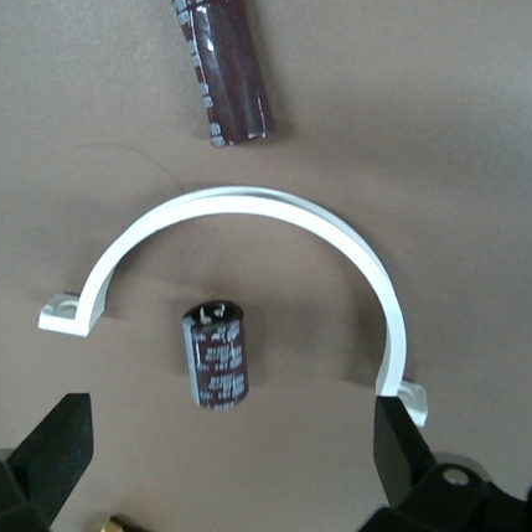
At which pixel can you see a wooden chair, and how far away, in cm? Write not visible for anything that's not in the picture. not visible
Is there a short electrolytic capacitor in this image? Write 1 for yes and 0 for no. 1
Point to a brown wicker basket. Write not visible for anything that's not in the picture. not visible
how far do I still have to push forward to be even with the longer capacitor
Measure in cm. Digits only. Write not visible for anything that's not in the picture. 3.4
